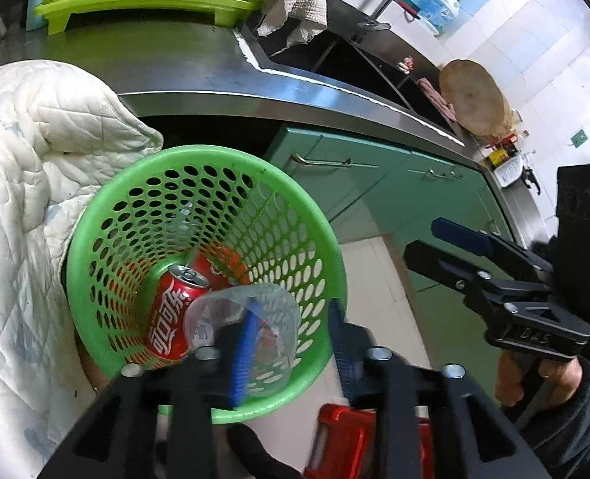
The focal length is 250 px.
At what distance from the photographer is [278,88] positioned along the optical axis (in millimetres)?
267

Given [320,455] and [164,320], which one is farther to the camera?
[320,455]

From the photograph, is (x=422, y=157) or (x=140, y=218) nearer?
(x=140, y=218)

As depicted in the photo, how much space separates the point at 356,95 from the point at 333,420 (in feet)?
3.309

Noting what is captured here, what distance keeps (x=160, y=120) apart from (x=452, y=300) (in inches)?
53.21

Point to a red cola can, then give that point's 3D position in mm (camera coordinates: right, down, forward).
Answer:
[170, 313], at (-137, 81, 246)

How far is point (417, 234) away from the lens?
1205 millimetres

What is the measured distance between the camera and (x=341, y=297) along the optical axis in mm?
250

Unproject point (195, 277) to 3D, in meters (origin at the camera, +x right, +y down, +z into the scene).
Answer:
(-0.116, 0.044, 0.276)

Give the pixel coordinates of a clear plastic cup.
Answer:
(278, 320)

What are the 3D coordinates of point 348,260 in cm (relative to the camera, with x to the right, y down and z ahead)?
(26.0, 10.1, 120.8)

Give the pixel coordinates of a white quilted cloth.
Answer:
[13, 174]

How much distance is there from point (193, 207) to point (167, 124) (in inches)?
4.76

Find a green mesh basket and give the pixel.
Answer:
(86, 260)

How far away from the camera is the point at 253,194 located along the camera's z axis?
1.008 feet

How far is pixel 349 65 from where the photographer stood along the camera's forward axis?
1.954ft

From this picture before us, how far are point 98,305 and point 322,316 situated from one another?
0.725 ft

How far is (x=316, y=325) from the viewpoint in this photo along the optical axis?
0.257 metres

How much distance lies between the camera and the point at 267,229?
13.13 inches

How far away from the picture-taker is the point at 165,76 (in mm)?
194

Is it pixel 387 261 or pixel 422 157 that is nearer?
pixel 422 157
